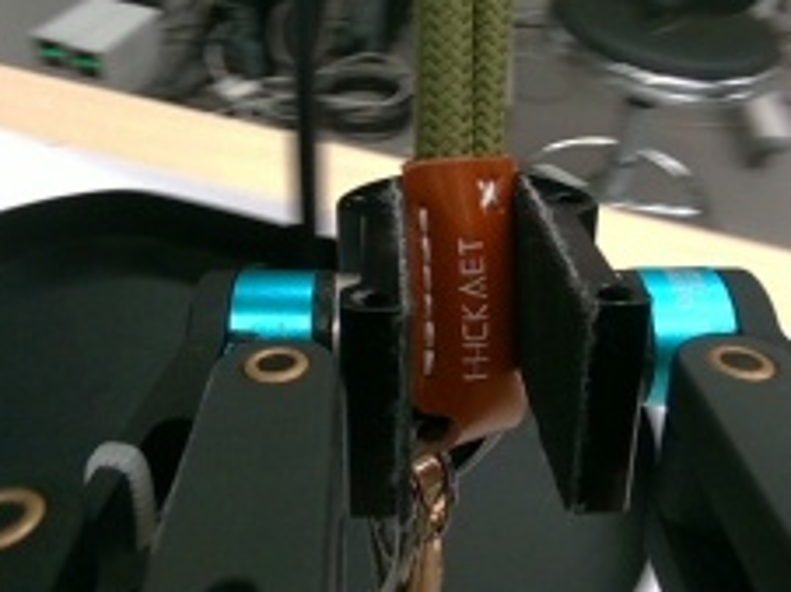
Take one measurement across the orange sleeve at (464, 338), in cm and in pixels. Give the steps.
Physical span ≈ 3.5 cm
Opposite edges: (456, 157), (470, 441)
Span in the image = √((470 − 456)² + (441 − 157)²) = 284 px
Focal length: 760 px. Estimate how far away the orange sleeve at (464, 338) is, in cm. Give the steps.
Depth = focal length × physical span / span in the image = 760 × 3.5 / 284 = 9.4 cm
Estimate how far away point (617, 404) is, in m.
0.08
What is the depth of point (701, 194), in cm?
158.0
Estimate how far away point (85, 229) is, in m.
0.35
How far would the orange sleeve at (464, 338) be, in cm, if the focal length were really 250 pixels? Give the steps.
Depth = focal length × physical span / span in the image = 250 × 3.5 / 284 = 3.1 cm
